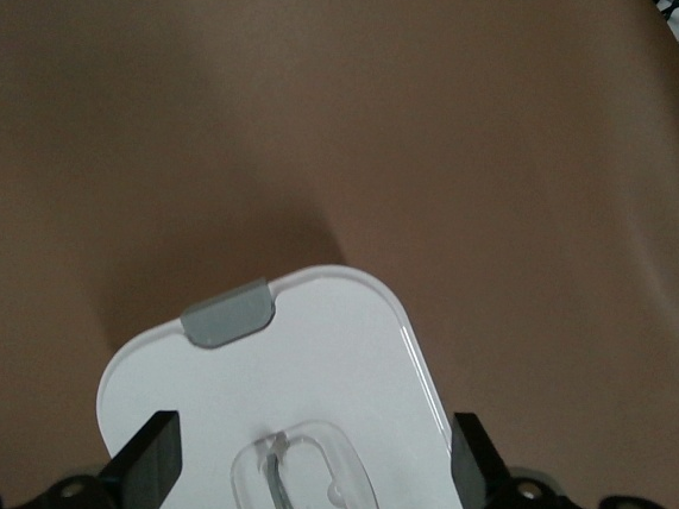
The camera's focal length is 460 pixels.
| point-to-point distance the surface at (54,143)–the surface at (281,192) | 23.1 cm |
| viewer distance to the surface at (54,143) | 46.3 cm |
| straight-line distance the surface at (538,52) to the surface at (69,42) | 48.3 cm |
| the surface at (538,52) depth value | 49.4 cm |
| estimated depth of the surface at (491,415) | 50.2 cm |
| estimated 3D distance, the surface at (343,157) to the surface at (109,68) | 25.0 cm |
